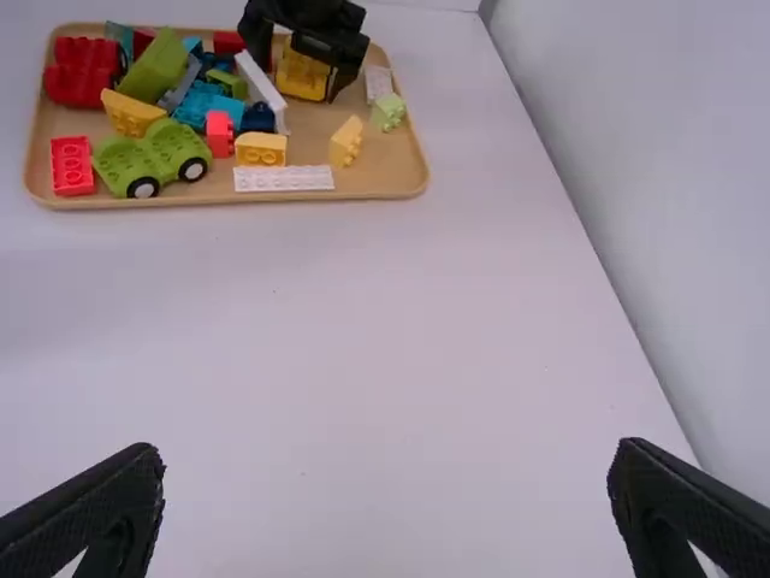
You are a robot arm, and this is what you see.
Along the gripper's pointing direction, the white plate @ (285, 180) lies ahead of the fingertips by 0.396 meters.
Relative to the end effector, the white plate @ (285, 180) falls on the left.
